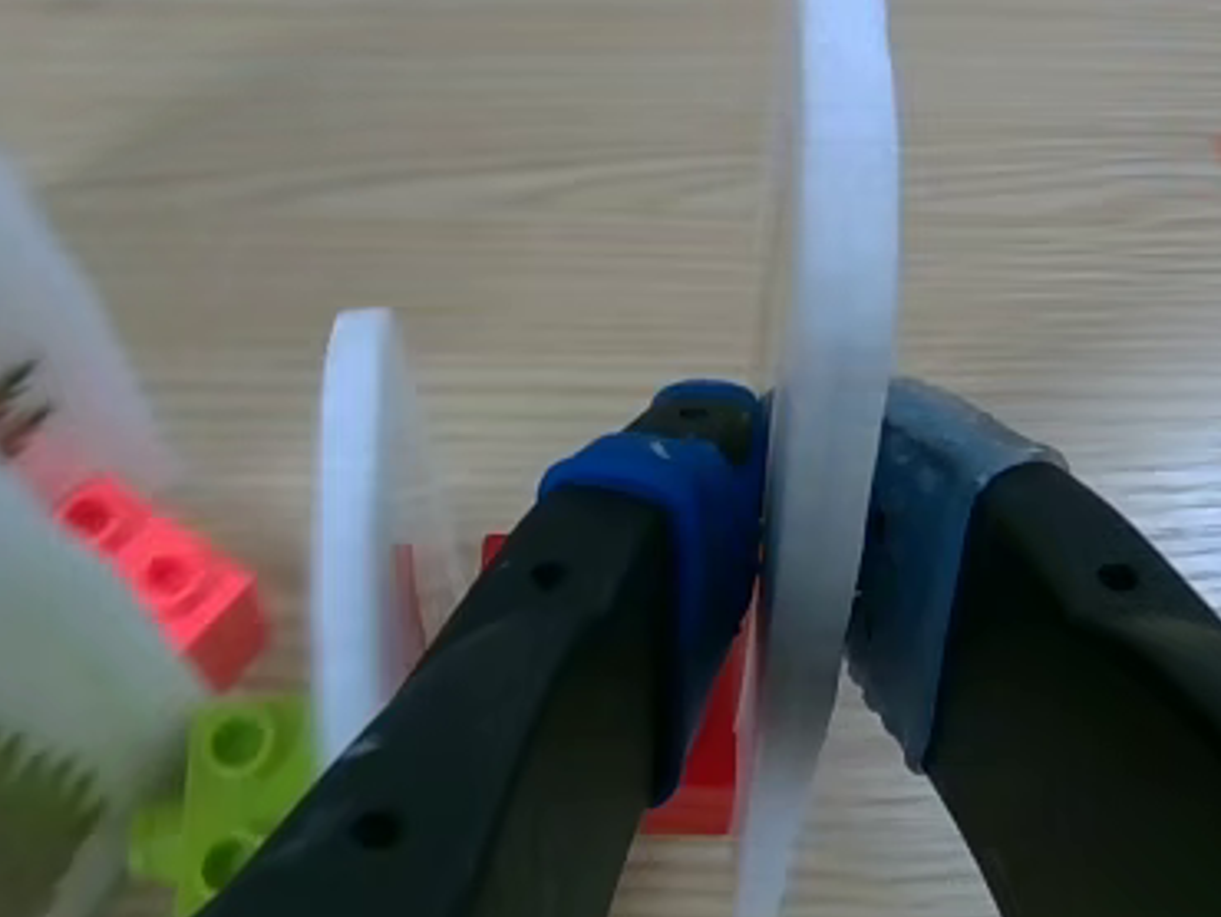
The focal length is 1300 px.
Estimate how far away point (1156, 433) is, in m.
0.24
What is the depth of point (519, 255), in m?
0.25
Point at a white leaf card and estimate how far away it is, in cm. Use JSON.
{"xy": [820, 229], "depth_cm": 10.7}
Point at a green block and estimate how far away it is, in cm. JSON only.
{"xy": [226, 786], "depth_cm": 16.0}
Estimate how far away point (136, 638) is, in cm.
14.8
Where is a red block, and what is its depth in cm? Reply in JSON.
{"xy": [156, 562], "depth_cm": 17.8}
